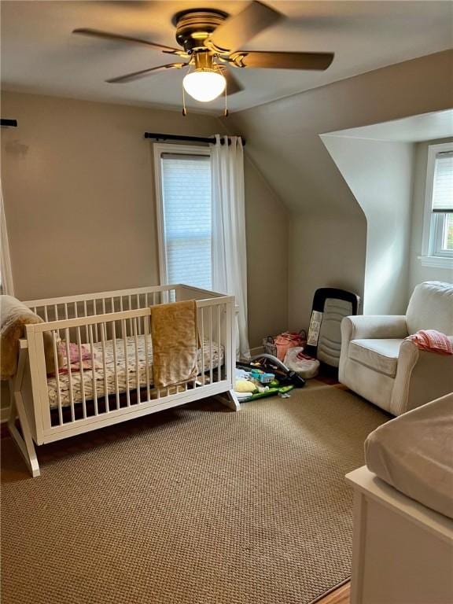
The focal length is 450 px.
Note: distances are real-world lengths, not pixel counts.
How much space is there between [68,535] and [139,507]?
0.36 metres

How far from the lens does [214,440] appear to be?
2965 mm

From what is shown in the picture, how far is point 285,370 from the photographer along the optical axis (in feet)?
12.8

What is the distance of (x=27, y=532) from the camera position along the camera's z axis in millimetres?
2158

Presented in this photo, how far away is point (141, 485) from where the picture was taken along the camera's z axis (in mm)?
2496

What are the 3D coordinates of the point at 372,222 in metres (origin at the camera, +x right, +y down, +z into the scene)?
(1.24, -0.67, 3.86)

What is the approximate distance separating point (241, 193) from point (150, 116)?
102 centimetres

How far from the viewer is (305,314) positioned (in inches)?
181

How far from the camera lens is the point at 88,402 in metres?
2.84

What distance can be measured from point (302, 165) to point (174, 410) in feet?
7.51

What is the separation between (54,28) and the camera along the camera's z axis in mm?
2012

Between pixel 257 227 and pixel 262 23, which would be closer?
pixel 262 23

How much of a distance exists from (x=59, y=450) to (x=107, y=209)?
5.96 ft

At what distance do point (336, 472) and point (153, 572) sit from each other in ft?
3.81

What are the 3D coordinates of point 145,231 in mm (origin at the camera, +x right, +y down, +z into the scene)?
(-683, -591, 3799)

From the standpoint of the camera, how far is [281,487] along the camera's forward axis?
2445 millimetres

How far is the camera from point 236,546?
2.03 metres

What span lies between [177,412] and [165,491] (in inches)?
38.3

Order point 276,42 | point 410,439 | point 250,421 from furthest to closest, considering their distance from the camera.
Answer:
point 250,421
point 276,42
point 410,439

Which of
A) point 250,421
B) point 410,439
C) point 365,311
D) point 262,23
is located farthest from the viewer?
point 365,311

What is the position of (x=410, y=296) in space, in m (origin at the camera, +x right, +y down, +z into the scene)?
(1.75, -0.05, 4.31)

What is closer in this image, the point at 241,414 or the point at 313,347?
the point at 241,414
